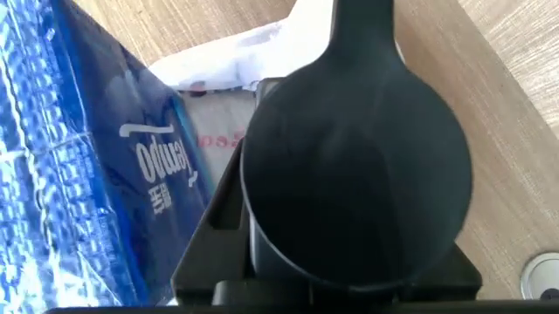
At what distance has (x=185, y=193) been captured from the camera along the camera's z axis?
177 millimetres

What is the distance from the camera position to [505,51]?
258 millimetres

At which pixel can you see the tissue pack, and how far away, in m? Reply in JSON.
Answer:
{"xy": [71, 174], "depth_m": 0.106}

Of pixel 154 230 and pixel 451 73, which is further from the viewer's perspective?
pixel 451 73

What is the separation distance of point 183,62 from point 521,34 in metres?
0.290

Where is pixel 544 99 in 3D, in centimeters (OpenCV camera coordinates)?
(23.5, -4.8, 24.6)

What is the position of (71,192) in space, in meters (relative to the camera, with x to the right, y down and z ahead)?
(-0.077, 0.014, 0.105)

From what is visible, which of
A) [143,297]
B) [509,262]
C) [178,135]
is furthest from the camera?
[509,262]

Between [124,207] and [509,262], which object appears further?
[509,262]

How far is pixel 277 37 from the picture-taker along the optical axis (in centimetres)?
23.7

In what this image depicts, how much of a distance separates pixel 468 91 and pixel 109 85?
1.043 feet

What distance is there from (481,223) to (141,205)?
0.294 meters

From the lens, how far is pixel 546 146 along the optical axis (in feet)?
0.890

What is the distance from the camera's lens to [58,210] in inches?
4.10

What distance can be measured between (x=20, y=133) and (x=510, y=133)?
37.4 centimetres

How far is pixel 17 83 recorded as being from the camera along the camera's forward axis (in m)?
0.111

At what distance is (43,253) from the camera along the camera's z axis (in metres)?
0.102

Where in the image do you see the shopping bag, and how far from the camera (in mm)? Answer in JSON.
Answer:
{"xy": [236, 60], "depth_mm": 253}

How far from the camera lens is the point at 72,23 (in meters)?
0.122
